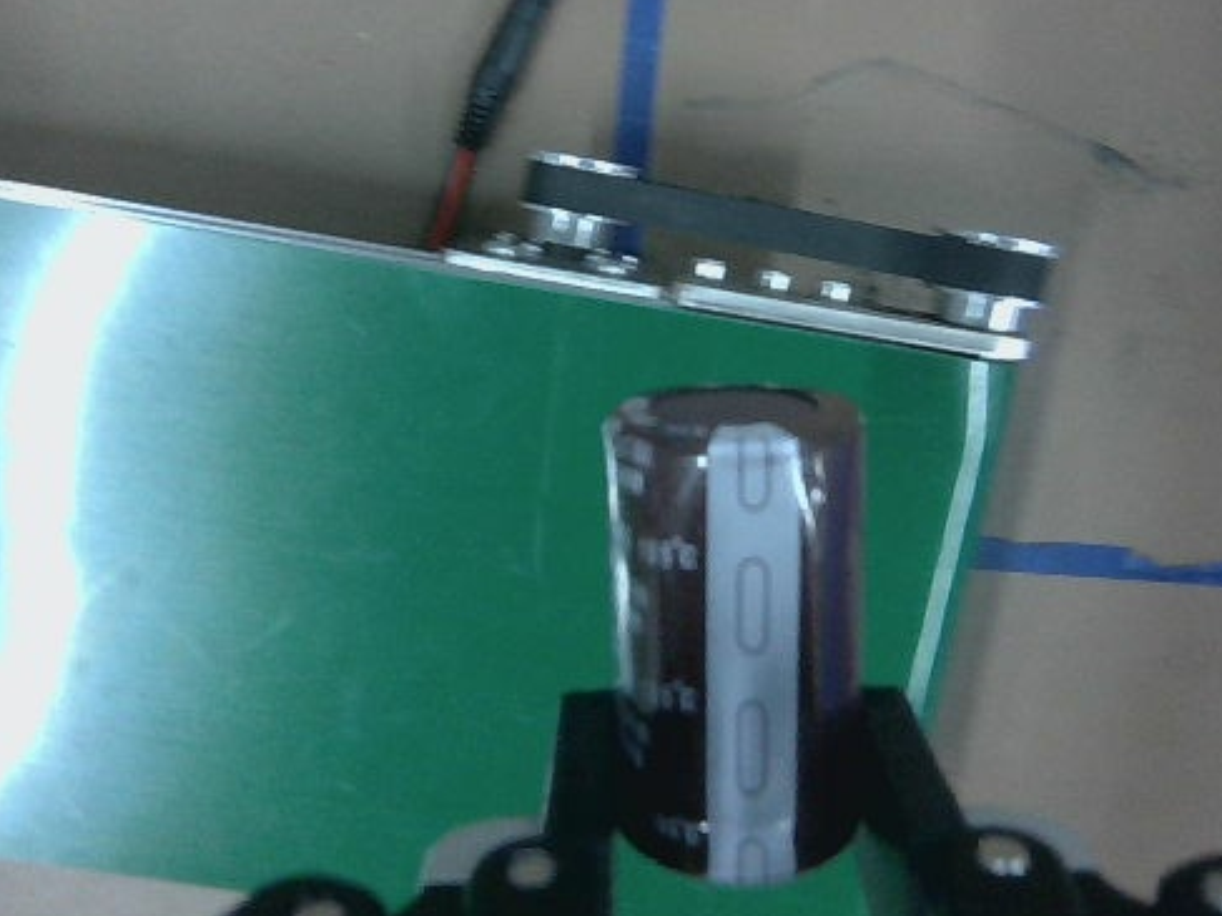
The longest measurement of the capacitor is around 5.5 cm.
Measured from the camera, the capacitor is 12.4 cm away.
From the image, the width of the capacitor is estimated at 2.8 cm.
